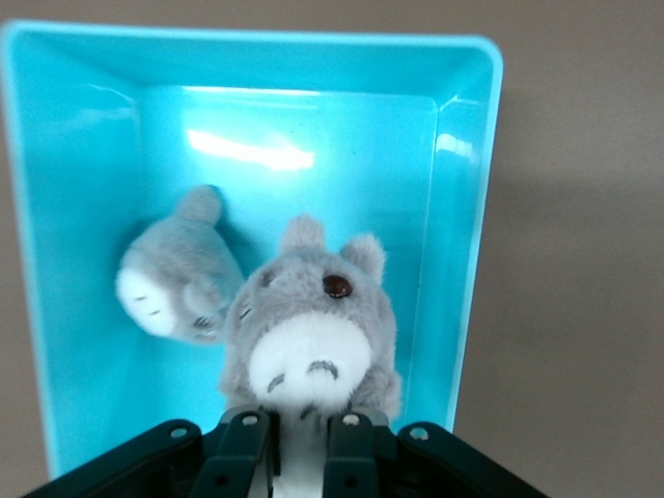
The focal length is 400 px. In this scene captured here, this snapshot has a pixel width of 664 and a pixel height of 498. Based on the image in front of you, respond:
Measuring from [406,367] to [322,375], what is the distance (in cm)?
20.9

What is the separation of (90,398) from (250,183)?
18.6 cm

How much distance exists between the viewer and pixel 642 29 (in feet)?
0.85

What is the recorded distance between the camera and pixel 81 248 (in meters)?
0.25

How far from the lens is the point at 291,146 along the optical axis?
29.2 centimetres

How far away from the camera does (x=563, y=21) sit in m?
0.26

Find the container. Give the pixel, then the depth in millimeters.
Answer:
(467, 259), 209 millimeters

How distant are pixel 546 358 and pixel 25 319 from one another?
431mm

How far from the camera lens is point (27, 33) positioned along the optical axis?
0.20 metres

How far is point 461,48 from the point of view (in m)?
0.18

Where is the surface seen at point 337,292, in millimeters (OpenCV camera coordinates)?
(1, 14, 148)

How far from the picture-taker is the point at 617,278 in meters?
0.30

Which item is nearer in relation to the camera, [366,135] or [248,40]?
[248,40]

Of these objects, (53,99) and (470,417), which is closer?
(53,99)

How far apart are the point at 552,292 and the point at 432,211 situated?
11.2cm

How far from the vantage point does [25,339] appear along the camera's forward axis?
0.34 metres

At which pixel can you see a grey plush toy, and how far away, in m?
(311, 332), 0.135 m

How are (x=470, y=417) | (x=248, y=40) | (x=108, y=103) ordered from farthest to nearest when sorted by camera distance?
(x=470, y=417) → (x=108, y=103) → (x=248, y=40)

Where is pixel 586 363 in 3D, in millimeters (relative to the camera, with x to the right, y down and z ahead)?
(197, 87, 313)
